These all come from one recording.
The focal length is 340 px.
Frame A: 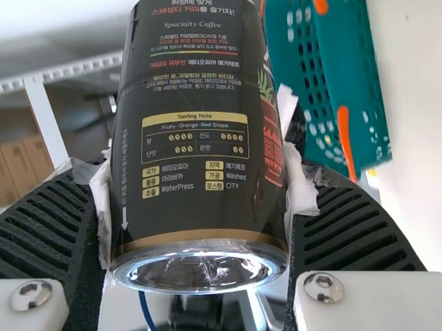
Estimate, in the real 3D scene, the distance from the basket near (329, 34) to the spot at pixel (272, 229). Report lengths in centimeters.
40.3cm
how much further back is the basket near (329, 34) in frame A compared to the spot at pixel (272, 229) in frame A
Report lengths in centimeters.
33.5cm
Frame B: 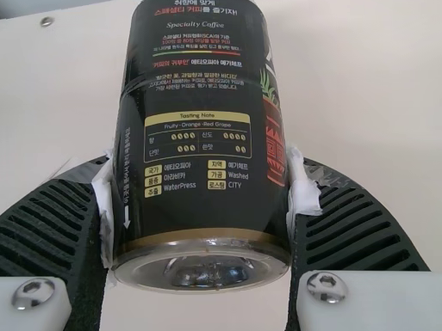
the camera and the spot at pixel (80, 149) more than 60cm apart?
nope
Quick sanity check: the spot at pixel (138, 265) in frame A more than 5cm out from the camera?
yep
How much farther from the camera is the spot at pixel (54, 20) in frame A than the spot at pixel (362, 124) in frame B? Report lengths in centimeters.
67.9cm
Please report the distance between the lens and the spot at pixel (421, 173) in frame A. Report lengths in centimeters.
40.9cm
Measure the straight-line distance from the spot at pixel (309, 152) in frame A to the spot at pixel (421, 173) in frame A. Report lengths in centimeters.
29.0cm
